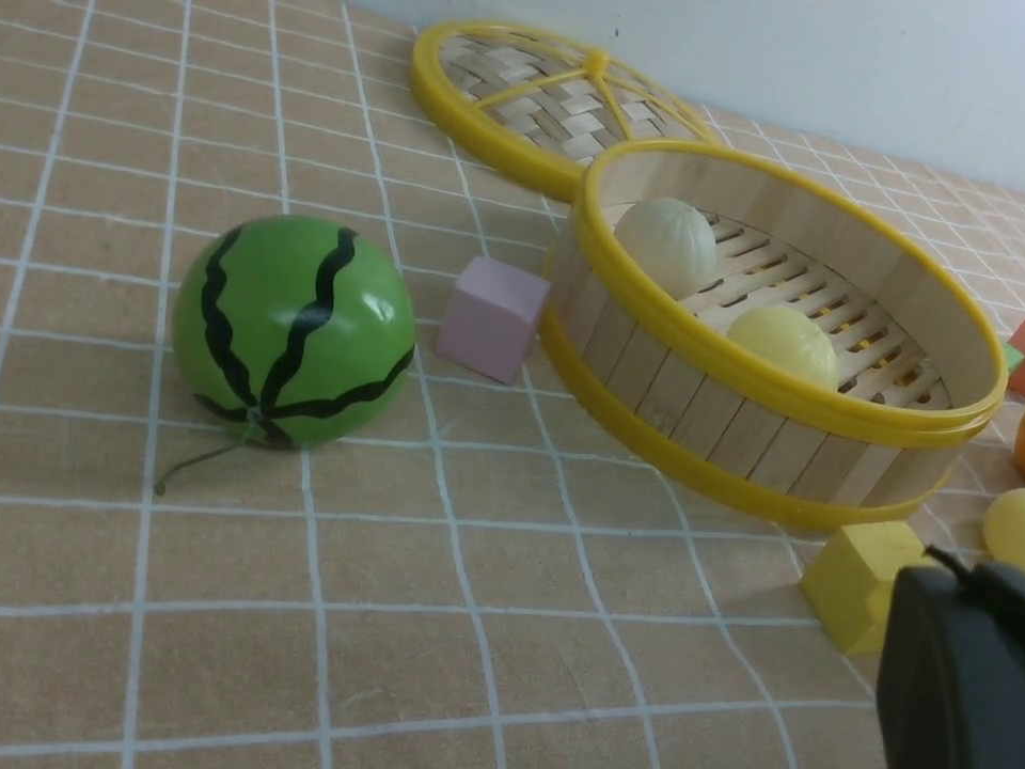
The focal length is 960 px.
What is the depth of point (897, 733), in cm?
10.8
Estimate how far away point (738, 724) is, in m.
0.312
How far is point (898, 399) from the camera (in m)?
0.472
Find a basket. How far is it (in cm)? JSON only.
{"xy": [815, 457], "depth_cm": 38.6}
